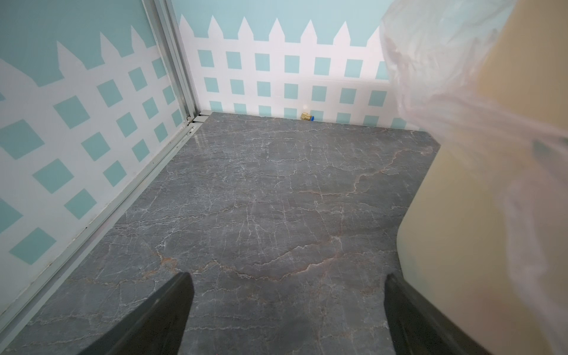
Say which is more distant from the camera: the point at [353, 282] or the point at [272, 109].
point at [272, 109]
Depth to the point at [156, 122], please. Answer in m. Just the number.
0.392
Verify: the point at [191, 123] has smaller depth from the camera than the point at [302, 260]. Answer yes or no.
No
